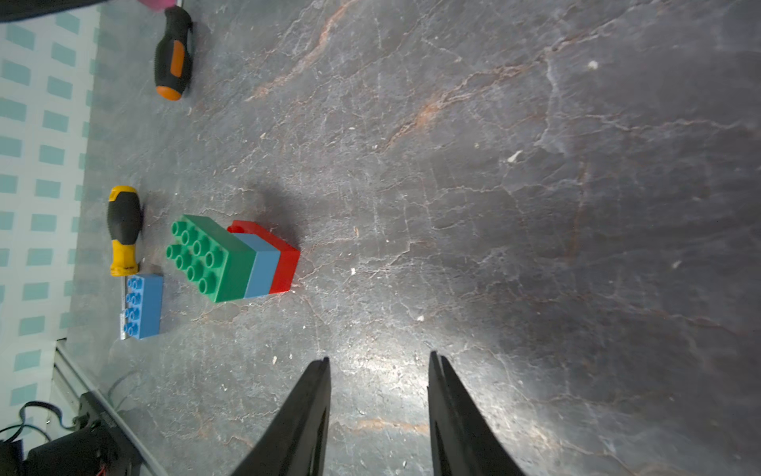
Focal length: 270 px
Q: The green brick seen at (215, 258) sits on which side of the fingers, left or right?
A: The answer is left.
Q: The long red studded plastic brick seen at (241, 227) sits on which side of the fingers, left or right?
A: The answer is left.
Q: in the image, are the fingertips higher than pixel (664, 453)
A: Yes.
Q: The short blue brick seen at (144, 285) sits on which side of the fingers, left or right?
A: The answer is left.
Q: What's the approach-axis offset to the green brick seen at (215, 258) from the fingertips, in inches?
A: Something like 3 in.
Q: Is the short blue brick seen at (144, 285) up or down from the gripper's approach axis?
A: You'd move down.
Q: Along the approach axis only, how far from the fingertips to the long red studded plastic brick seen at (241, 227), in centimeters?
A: Estimated 12 cm.
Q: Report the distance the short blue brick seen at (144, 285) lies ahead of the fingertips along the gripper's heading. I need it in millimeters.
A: The short blue brick seen at (144, 285): 185 mm.
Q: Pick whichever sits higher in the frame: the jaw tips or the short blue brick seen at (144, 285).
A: The short blue brick seen at (144, 285) is higher in the frame.
